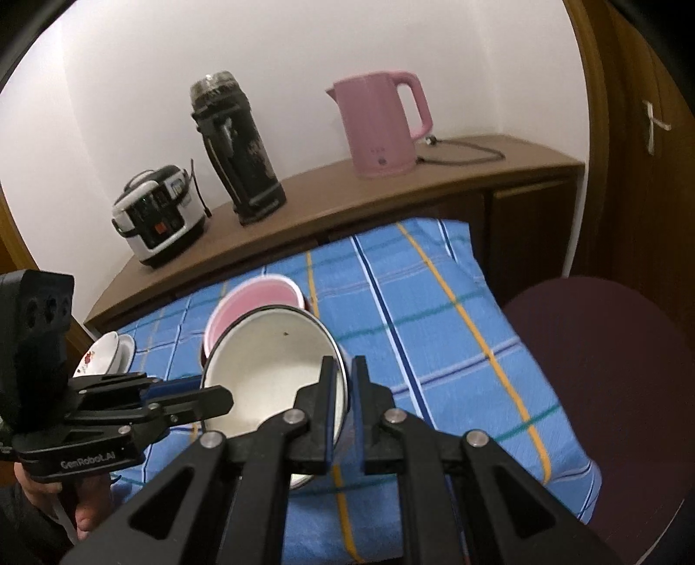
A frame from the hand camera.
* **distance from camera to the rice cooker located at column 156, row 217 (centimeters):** 46
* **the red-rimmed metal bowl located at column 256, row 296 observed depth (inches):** 12
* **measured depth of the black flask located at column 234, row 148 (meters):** 0.42
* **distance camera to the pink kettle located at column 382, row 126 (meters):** 0.45
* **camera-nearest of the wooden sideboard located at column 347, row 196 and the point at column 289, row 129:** wooden sideboard located at column 347, row 196
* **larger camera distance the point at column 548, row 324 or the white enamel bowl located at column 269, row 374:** point at column 548, row 324
